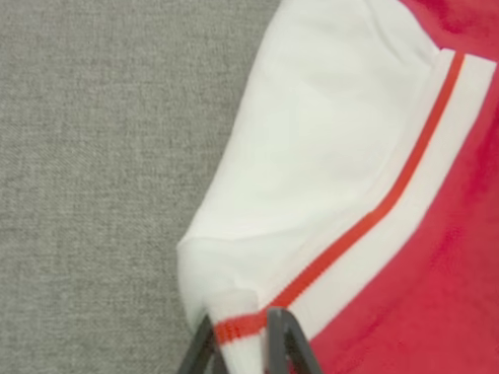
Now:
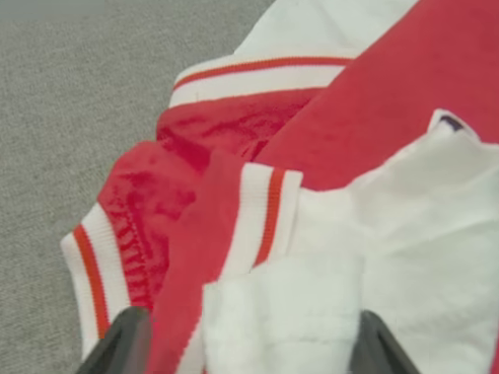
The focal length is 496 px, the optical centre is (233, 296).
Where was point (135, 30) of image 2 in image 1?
out of view
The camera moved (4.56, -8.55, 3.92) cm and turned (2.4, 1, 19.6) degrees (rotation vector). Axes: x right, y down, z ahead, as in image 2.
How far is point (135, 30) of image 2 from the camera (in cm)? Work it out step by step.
Match in image 1: out of view, so can't triangulate
Depth ≈ 25.3 cm
